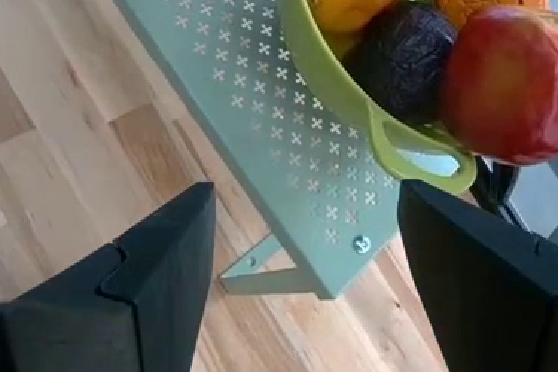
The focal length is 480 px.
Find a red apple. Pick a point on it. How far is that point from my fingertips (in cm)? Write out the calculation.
Where the fingertips would meet: at (317, 196), depth ≈ 10.9 cm
Red apple: at (530, 84), depth ≈ 16.6 cm
Forward = object depth − fingertip depth = 16.6 − 10.9 = 5.7 cm
Right of the fingertips ≈ 7.9 cm
Down from the fingertips ≈ -2.9 cm
Total distance = √(forward² + right² + down²) = √(5.7² + 7.9² + (-2.9)²) = 10.2 cm
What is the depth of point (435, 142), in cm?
19.2
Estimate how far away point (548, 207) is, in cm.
175.2
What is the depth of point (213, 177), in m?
0.385
